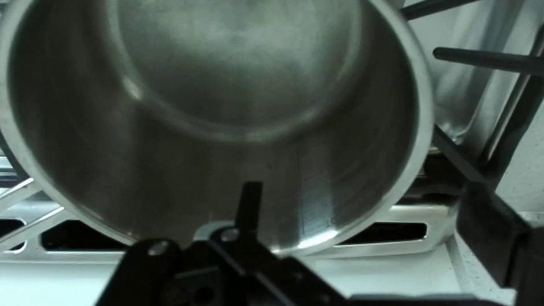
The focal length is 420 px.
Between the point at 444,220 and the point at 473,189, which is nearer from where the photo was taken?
the point at 473,189

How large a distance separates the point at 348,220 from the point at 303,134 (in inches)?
2.61

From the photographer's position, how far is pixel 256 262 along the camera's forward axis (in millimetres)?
103

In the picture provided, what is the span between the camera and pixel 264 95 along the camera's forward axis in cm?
25.1

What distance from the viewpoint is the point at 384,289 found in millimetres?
382

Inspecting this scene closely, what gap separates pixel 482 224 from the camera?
14.2 centimetres

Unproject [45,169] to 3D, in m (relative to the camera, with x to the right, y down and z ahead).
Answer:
(-0.094, 0.007, 0.178)

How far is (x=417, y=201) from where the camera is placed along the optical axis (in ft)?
1.158

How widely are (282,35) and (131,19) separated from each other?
0.261ft

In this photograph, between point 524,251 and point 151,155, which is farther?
point 151,155

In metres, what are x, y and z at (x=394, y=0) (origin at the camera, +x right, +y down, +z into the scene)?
(0.087, -0.109, 0.299)

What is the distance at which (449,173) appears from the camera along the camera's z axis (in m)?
0.350

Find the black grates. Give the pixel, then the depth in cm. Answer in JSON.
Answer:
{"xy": [490, 58], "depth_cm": 25.6}

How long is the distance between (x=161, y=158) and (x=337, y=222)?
0.344ft

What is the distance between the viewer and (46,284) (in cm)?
38.3

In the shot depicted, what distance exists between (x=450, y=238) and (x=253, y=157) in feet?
0.798

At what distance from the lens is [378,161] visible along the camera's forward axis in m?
0.199

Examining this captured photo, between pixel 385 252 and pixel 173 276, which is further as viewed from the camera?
pixel 385 252
